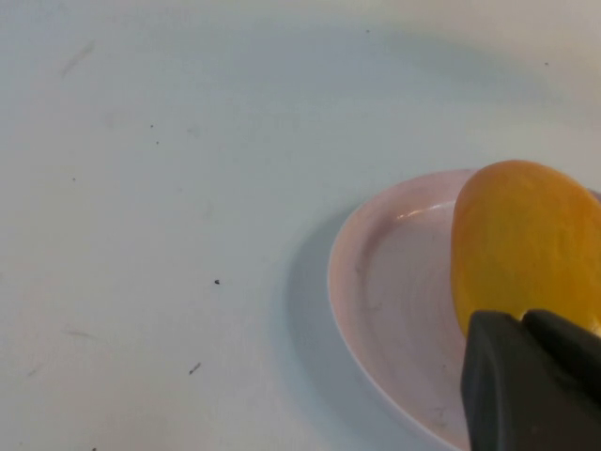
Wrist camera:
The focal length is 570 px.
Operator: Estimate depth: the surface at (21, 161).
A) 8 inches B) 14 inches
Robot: B) 14 inches
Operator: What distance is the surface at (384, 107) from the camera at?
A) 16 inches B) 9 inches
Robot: A) 16 inches
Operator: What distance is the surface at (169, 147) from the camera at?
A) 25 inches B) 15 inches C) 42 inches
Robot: B) 15 inches
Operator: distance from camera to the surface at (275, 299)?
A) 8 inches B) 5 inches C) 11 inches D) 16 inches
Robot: C) 11 inches
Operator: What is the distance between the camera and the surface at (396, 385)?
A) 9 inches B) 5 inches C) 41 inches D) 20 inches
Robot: A) 9 inches
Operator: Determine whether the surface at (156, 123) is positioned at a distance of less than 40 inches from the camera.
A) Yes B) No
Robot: A) Yes
